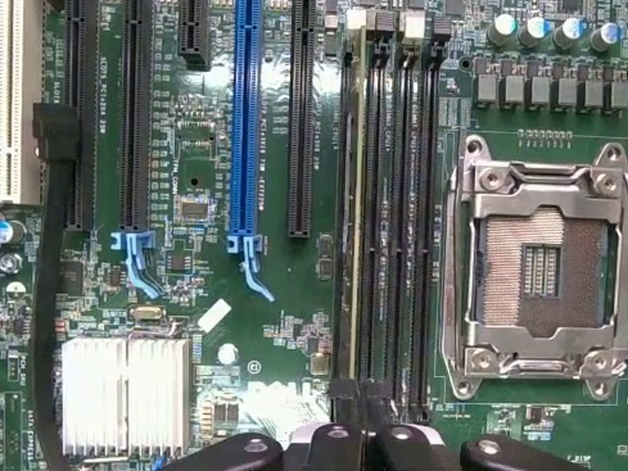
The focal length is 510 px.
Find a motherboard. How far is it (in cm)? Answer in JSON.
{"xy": [391, 166], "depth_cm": 19.5}
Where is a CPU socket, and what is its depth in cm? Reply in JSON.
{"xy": [538, 235], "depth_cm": 19.7}
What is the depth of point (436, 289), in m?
0.197
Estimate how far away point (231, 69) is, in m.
0.193
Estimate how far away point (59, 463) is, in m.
0.190
